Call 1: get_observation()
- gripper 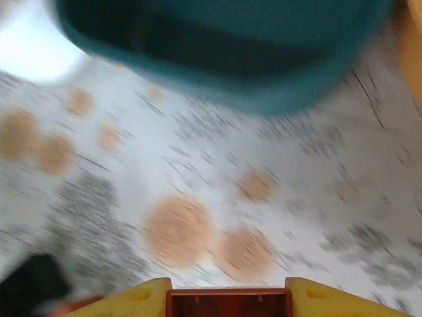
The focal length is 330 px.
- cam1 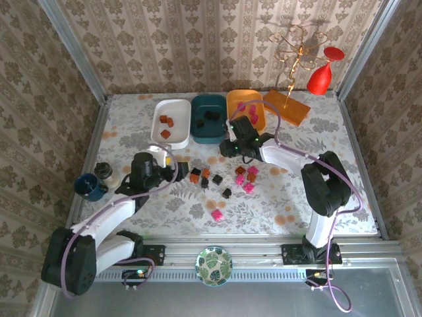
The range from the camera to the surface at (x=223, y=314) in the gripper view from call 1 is 3.2 inches.
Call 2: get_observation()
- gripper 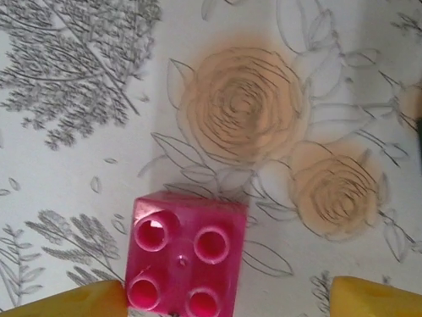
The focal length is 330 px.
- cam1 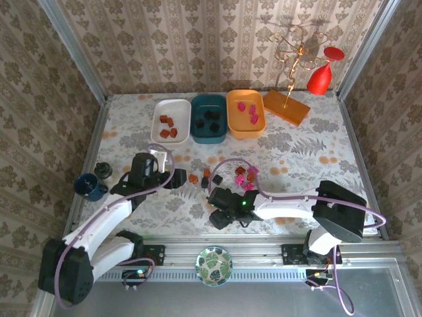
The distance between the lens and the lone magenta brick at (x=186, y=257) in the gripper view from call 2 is 3.6 inches.
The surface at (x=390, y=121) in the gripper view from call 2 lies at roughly 4.0 inches from the camera.
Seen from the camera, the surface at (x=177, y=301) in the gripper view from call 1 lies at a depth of 3.3 inches.
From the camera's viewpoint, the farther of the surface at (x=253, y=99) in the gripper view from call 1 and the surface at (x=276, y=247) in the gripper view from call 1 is the surface at (x=276, y=247) in the gripper view from call 1.
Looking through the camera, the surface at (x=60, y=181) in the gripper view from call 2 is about 4.5 inches away.
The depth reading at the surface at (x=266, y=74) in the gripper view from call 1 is 7.6 inches.
